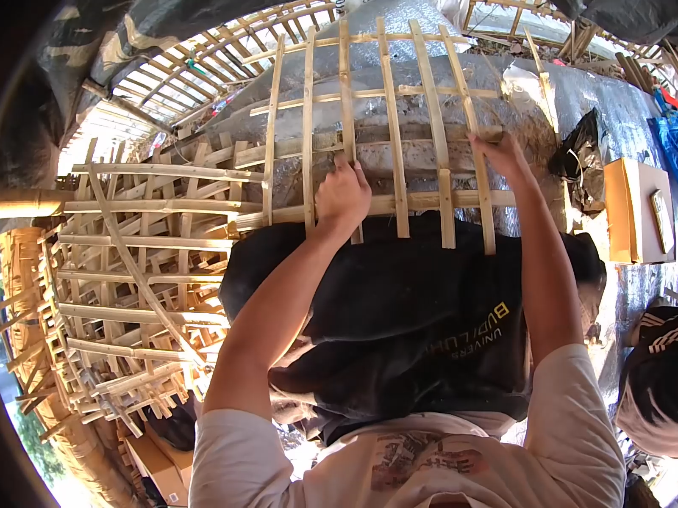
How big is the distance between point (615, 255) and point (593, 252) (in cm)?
32.0

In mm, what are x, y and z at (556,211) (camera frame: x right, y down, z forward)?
(492, -105, 438)

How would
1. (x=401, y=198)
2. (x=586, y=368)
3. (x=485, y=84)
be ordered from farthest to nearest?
(x=485, y=84), (x=401, y=198), (x=586, y=368)

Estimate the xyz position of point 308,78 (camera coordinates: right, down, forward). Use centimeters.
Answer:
(-7.2, -35.2, 43.6)

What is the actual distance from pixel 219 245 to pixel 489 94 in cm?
62.2

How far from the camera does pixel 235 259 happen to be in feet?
1.325

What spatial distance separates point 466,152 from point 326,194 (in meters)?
0.263

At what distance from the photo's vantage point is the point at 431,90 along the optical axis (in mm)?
397

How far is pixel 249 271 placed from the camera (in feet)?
1.237

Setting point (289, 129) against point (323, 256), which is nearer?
point (323, 256)

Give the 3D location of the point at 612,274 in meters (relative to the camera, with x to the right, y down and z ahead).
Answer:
(0.693, 0.046, 0.382)

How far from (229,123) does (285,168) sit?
0.239 meters

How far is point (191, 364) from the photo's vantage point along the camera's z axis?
1.453 feet

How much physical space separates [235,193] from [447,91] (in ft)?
1.558

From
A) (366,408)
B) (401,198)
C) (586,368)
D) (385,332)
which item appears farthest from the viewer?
(401,198)

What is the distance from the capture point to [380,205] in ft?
1.398

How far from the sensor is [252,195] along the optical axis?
568mm

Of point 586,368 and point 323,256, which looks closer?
point 586,368

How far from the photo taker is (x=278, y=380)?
0.372 meters

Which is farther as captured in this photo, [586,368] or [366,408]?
[366,408]

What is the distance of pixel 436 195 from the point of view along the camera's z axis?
40.8 cm

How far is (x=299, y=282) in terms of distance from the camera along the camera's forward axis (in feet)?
1.143

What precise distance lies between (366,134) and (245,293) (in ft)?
1.100
